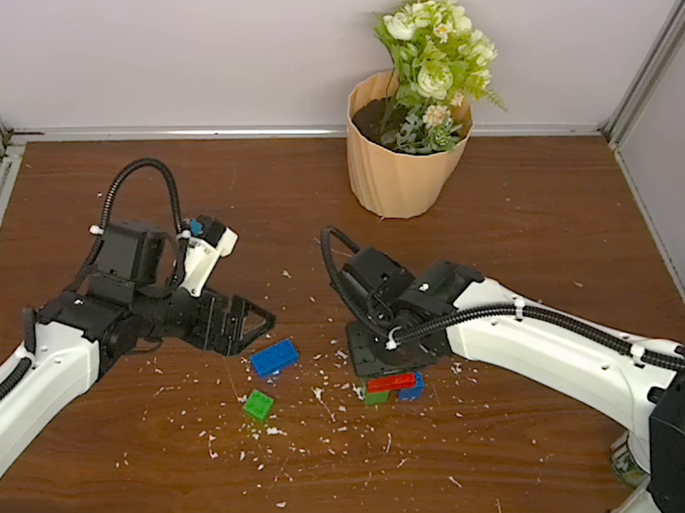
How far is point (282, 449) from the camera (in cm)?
86.2
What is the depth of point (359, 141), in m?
0.990
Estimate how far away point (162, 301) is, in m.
0.712
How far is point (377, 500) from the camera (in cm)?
82.3
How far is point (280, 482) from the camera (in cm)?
83.8
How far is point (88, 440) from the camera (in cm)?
87.7
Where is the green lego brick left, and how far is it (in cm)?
(258, 405), 88.4 cm
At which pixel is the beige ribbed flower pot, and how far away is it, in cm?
(390, 183), 100.3 cm
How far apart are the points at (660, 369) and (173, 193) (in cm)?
48.9
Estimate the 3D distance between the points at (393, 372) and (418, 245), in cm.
35.4
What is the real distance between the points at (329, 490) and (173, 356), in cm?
28.6
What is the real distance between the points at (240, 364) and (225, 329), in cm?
23.3
